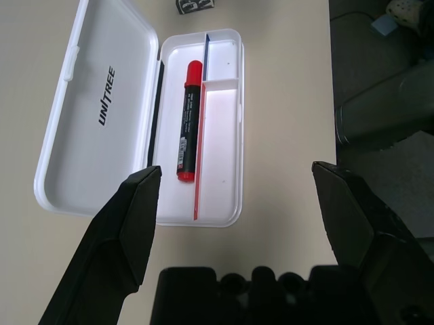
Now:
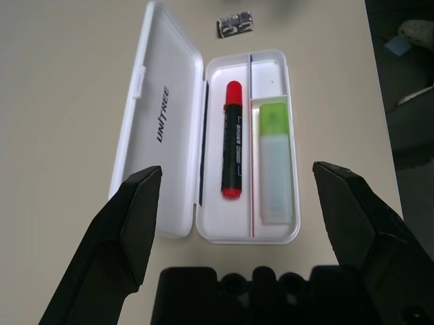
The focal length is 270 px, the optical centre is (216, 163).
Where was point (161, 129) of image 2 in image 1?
[104, 112]
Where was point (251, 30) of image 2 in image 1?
[213, 6]
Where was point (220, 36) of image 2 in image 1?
[179, 12]
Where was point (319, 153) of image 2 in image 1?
[266, 137]
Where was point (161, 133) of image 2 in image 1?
[104, 115]
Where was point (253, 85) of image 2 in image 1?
[209, 66]
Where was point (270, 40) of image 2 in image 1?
[230, 19]
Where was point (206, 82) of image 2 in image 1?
[160, 62]
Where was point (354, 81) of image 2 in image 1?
[308, 65]
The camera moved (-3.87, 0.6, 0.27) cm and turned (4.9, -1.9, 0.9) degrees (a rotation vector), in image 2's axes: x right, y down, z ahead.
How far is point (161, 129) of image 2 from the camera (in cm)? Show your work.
Match in image 1: (104, 112)
Lens distortion: small
With the camera's turn undone = (104, 112) rotated by (-4.9, 1.9, -0.9) degrees = (115, 138)
Parallax in x = 115 - 161 = -46 px
Pixels from centre = 115 - 216 = -101 px
Depth = (focal length * move right - pixels from centre * move ahead) / parallax = (270 * (-3.87) - (-101) * 0.27) / (-46) = (-1044.9 - (-27.27)) / (-46) = -1017.63 / (-46) = 22.1 cm
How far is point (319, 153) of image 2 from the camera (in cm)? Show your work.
Match in image 1: (266, 137)
Lens distortion: small
With the camera's turn undone = (266, 137) rotated by (-4.9, 1.9, -0.9) degrees = (275, 159)
Parallax in x = 275 - 319 = -44 px
Pixels from centre = 275 - 216 = 59 px
Depth = (focal length * move right - pixels from centre * move ahead) / parallax = (270 * (-3.87) - 59 * 0.27) / (-44) = (-1044.9 - 15.93) / (-44) = -1060.83 / (-44) = 24.1 cm
